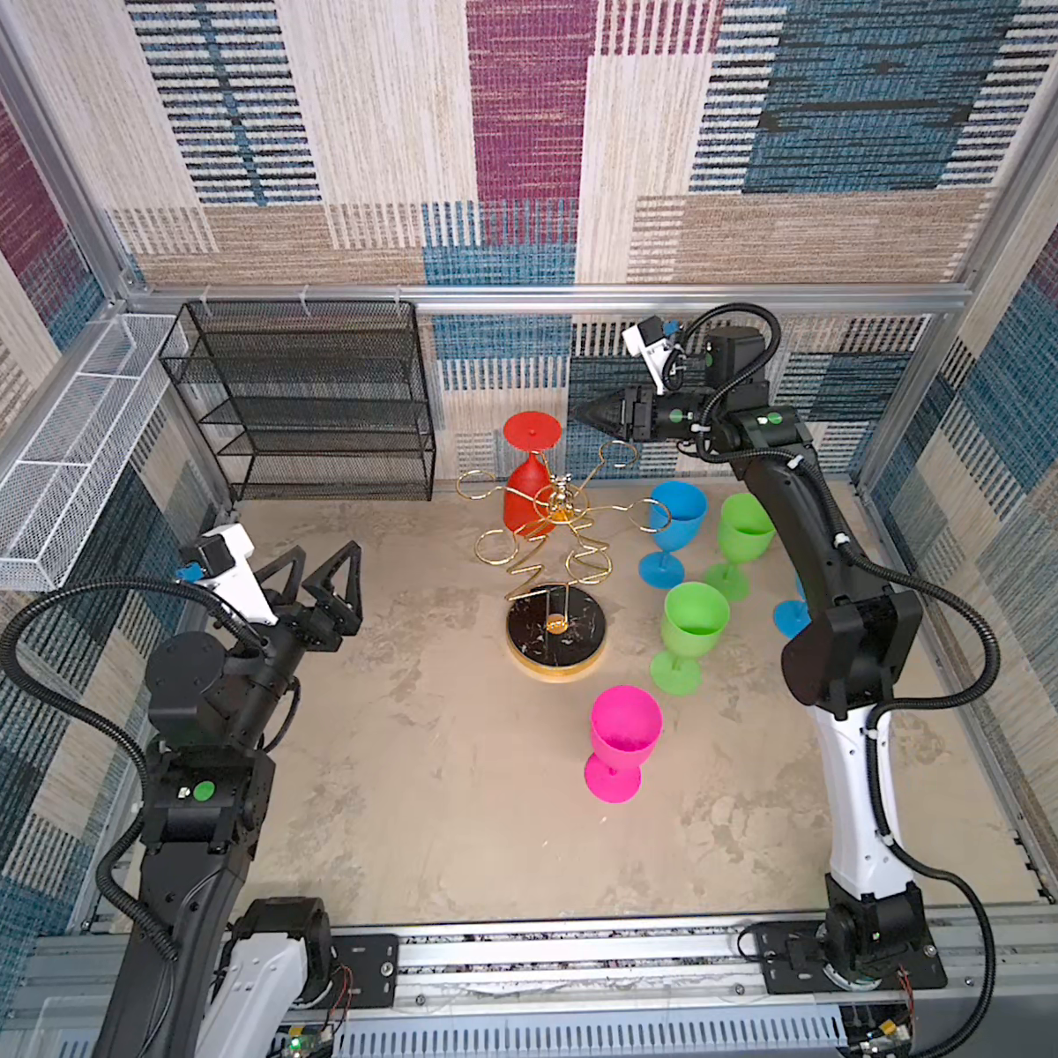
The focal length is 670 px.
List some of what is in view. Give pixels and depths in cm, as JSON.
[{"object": "magenta wine glass", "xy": [626, 720], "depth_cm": 79.6}, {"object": "white wire basket", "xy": [35, 528], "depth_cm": 72.2}, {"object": "black mesh shelf rack", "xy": [320, 397], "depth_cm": 111.5}]
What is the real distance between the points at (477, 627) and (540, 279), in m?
0.524
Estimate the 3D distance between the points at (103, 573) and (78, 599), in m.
0.060
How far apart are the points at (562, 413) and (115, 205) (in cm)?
63.5
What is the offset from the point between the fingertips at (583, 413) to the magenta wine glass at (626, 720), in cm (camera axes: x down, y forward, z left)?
37.7, -6.0, -4.6
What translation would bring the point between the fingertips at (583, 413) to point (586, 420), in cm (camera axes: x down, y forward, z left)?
1.5, -3.5, -0.1
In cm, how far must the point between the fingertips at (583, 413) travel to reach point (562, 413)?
4.1
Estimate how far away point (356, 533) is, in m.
1.165
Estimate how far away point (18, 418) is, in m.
0.762
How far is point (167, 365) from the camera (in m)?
0.874
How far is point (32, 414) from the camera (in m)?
0.769
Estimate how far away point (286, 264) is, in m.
0.931
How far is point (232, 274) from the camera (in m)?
0.941
